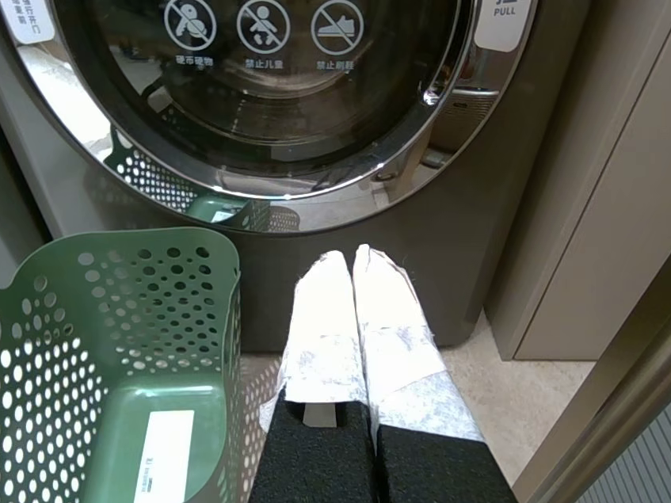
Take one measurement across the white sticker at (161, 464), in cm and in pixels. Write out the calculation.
Actual span ≈ 7.0 cm
Edge pixels: (140, 462), (186, 467)
Apparent span = sqrt((186 - 140)^2 + (467 - 462)^2) = 46 px
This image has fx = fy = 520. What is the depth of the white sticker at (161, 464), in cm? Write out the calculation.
Distance from the camera = focal length * actual span / apparent span = 520 * 7.0 / 46 = 79.1 cm
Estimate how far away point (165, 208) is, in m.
0.66
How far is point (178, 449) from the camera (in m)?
0.77
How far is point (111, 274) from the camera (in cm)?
70.8
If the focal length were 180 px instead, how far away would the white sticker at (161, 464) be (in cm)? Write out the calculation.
Distance from the camera = focal length * actual span / apparent span = 180 * 7.0 / 46 = 27.4 cm
